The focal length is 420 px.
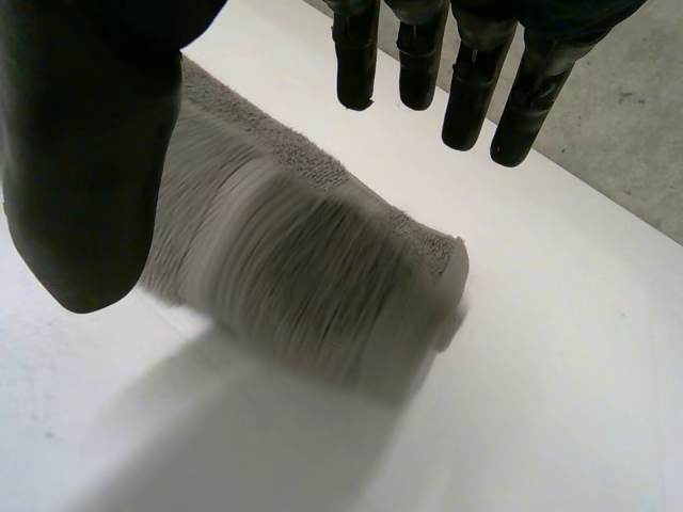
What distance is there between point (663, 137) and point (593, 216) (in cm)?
12.0

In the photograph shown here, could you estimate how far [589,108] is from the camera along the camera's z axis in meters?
0.522

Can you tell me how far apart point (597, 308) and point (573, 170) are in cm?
22.5

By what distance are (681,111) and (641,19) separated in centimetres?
11.3

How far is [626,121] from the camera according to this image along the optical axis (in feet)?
1.668

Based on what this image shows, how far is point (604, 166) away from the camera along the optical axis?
540 millimetres

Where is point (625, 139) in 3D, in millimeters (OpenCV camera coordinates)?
(357, -141, 516)

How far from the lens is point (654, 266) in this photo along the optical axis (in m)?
0.489

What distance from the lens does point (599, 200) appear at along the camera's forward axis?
0.539 m

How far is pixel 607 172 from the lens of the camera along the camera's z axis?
21.29 inches

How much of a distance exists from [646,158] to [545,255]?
215 millimetres

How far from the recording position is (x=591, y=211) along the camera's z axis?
1.690ft

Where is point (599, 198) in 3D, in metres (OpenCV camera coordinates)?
(0.339, -0.070, 0.541)

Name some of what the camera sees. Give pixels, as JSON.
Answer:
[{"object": "table", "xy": [554, 363]}]

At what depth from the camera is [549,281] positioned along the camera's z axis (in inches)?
16.53
